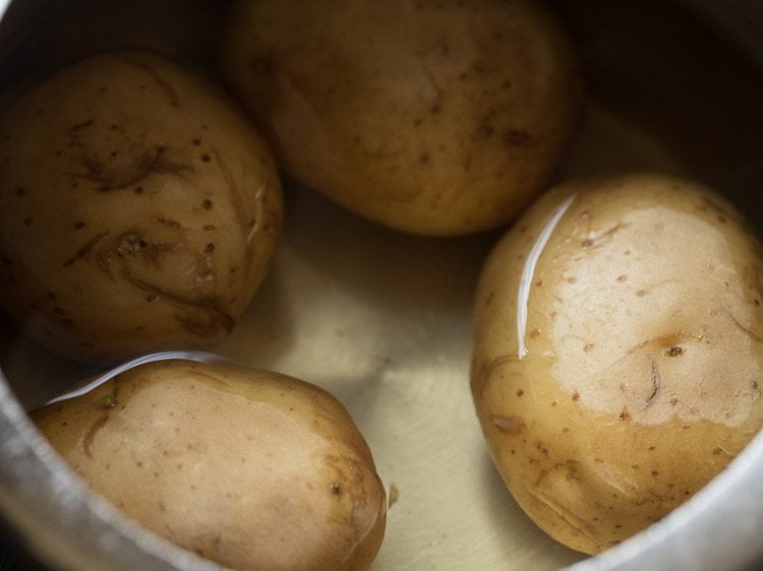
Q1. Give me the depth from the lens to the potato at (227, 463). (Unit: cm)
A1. 33.8 centimeters

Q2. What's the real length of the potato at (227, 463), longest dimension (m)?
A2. 0.080 meters

